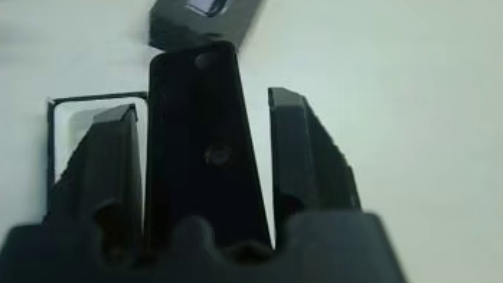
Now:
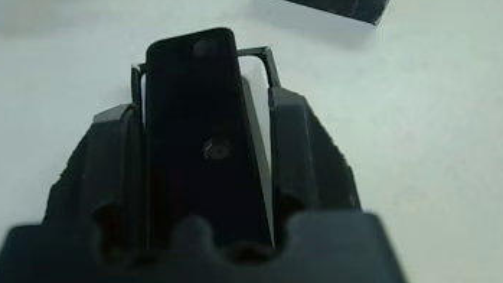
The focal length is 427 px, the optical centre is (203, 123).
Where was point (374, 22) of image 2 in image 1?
hidden
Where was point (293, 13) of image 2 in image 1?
hidden
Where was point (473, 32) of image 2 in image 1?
[295, 85]
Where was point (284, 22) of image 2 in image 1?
hidden
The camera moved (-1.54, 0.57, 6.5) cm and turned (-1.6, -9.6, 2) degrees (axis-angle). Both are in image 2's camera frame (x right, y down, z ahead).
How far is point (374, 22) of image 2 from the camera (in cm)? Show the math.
Same point in image 1: hidden, so can't triangulate
Depth ≈ 17.6 cm
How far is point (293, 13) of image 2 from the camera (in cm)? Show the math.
Same point in image 1: hidden, so can't triangulate
Depth ≈ 18.3 cm
